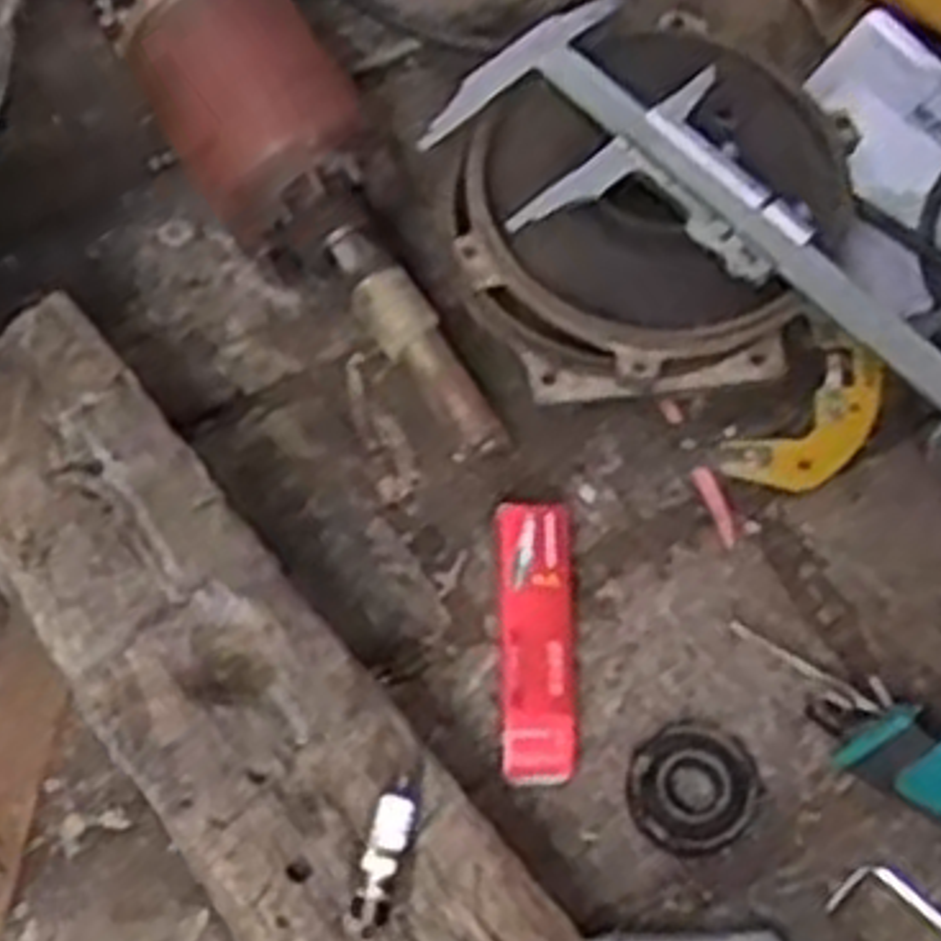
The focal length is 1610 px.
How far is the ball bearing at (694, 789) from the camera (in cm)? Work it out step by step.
Opposite edges: (693, 720), (693, 859)
True size ≈ 5.0 cm
Size in pixels = 859 − 720 = 139 px
Depth = focal length × true size / size in pixels = 1610 × 5.0 / 139 = 57.9 cm
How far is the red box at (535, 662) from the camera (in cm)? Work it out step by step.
Opposite edges: (532, 502), (541, 788)
True size ≈ 10.6 cm
Size in pixels = √((541 − 532)² + (788 − 502)²) = 286 px
Depth = focal length × true size / size in pixels = 1610 × 10.6 / 286 = 59.7 cm
